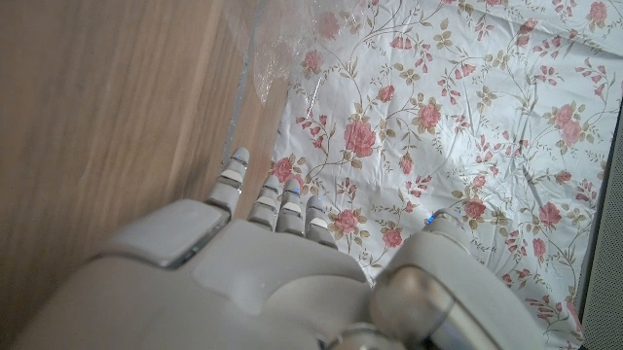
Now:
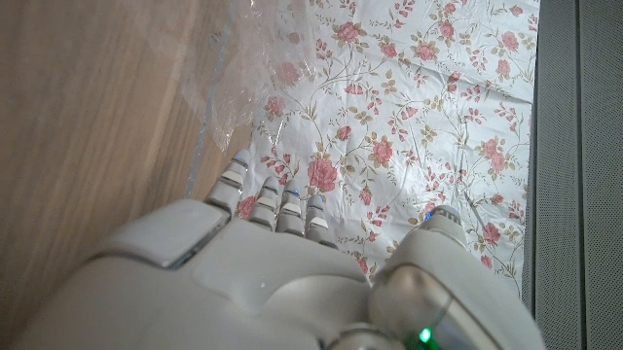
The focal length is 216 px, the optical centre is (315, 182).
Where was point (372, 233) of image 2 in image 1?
[409, 204]
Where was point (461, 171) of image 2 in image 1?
[522, 142]
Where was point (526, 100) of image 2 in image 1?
[621, 56]
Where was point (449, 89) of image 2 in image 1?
[518, 43]
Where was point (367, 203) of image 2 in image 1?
[406, 172]
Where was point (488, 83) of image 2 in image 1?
[573, 33]
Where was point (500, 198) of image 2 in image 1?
[568, 176]
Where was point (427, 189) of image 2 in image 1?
[478, 160]
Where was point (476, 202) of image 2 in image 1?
[536, 179]
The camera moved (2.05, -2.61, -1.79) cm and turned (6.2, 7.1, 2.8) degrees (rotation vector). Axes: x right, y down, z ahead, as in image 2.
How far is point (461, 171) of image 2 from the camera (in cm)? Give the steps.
In image 1: (522, 142)
Lens distortion: small
Without the rotation = (522, 142) rotated by (-6.2, -7.1, -2.8) degrees = (472, 160)
Disparity in x = 472 - 461 = 11 px
Pixels from centre = 472 - 315 = 157 px
Depth = (focal length * move right - pixels from centre * move ahead) / disparity = (216 * 2.05 - 157 * (-1.79)) / 11 = (442.8 - (-281.03)) / 11 = 723.83 / 11 = 65.8 cm
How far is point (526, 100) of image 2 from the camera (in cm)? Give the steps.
In image 1: (621, 56)
Lens distortion: small, but non-square pixels can throw off triangulation
Estimated depth: about 70.3 cm
